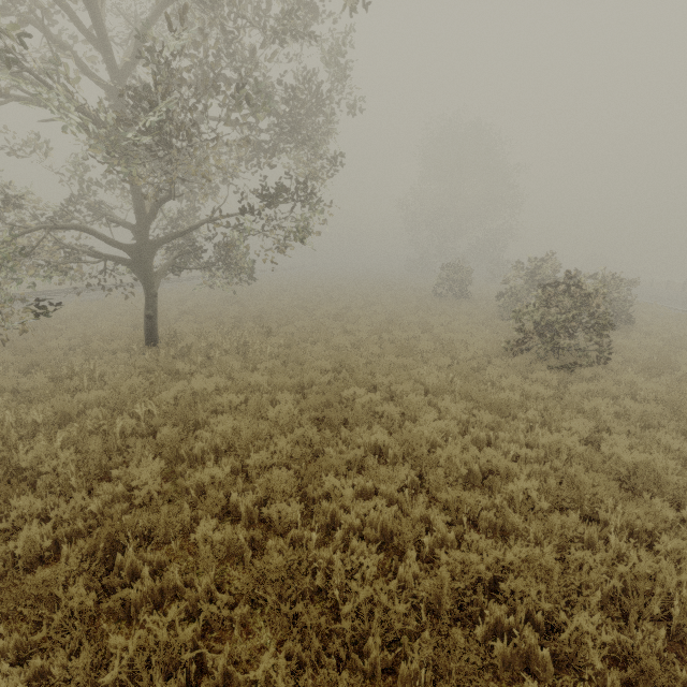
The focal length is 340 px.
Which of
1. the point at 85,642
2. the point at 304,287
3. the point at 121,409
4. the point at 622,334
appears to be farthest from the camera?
the point at 304,287

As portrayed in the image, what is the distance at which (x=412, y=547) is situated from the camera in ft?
13.6

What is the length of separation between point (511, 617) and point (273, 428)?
4835mm

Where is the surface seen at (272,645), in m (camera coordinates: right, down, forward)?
(-0.64, 2.73, 3.10)

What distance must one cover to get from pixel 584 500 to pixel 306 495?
4.12 metres

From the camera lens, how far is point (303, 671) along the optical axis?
3217 mm

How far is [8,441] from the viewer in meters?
5.87

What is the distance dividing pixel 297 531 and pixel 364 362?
21.1 ft

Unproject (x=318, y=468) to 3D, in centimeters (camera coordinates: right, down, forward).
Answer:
(-40, 199, 546)

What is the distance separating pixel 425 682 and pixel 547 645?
1.24 m

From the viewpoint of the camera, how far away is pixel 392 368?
33.1 ft

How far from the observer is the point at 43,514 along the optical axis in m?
4.82

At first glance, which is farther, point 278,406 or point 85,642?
point 278,406

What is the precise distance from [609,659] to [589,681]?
36 centimetres

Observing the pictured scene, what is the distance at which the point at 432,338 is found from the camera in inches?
564

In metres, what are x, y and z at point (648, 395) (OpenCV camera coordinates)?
(7.74, 1.32, 8.70)

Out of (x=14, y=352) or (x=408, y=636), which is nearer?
(x=408, y=636)

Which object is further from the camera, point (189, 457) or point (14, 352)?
point (14, 352)

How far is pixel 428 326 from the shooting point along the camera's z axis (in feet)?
50.4

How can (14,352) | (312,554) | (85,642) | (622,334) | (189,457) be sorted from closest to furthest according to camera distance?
(85,642)
(312,554)
(189,457)
(14,352)
(622,334)

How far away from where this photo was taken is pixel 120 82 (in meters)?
9.74

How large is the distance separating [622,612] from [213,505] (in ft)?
17.1
